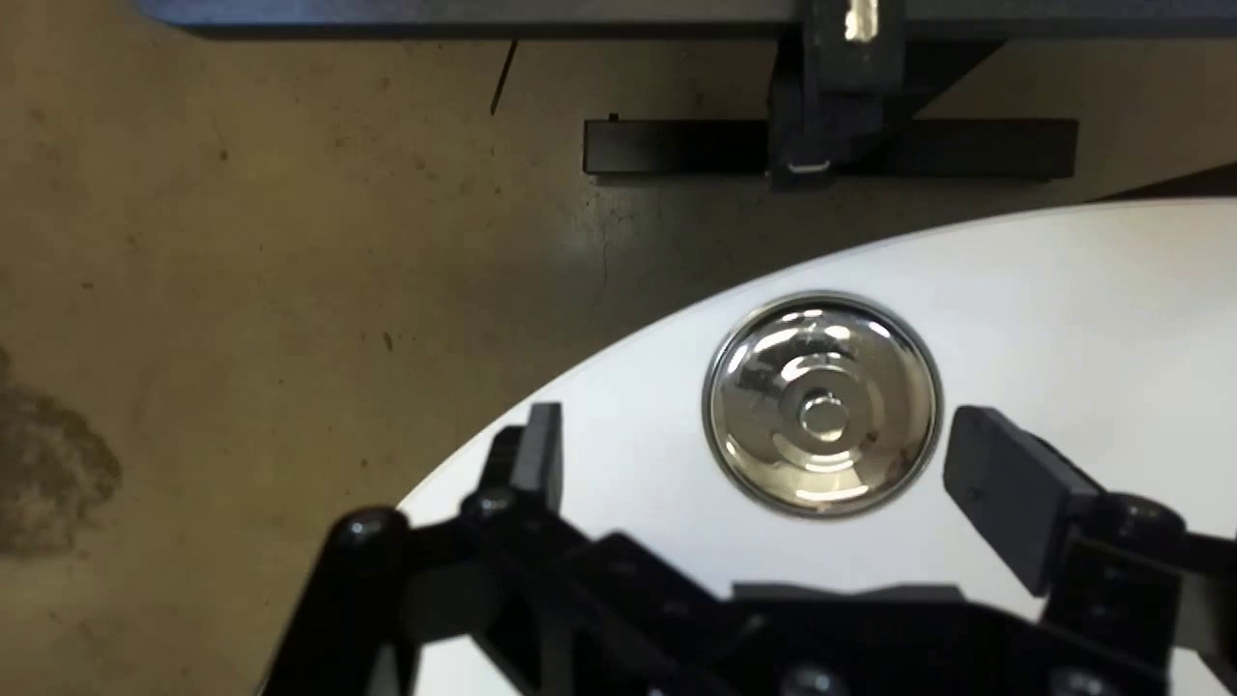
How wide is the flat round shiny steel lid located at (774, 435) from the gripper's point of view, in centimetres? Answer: Approximately 9 centimetres.
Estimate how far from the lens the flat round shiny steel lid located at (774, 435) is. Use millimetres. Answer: Approximately 285 millimetres.
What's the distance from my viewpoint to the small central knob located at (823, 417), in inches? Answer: Approximately 11 inches.
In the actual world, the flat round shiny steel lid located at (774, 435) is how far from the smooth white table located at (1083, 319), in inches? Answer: Approximately 5 inches.
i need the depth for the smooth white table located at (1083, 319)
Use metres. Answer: Approximately 0.27 metres.
